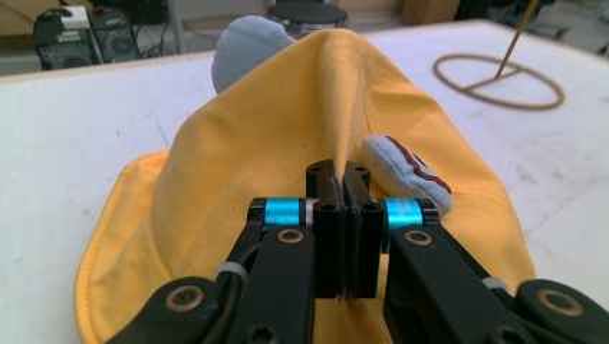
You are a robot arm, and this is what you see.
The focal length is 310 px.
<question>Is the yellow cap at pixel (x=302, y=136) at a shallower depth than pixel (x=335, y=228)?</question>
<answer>nope</answer>
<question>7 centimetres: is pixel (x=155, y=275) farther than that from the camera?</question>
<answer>yep</answer>
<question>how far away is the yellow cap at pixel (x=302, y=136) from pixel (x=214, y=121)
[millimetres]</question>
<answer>about 45 millimetres</answer>
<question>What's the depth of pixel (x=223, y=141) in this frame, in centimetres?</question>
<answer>about 15.8 centimetres</answer>
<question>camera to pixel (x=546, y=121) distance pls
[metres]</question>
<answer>about 0.336 metres</answer>
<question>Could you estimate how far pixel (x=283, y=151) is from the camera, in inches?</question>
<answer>about 6.1 inches</answer>
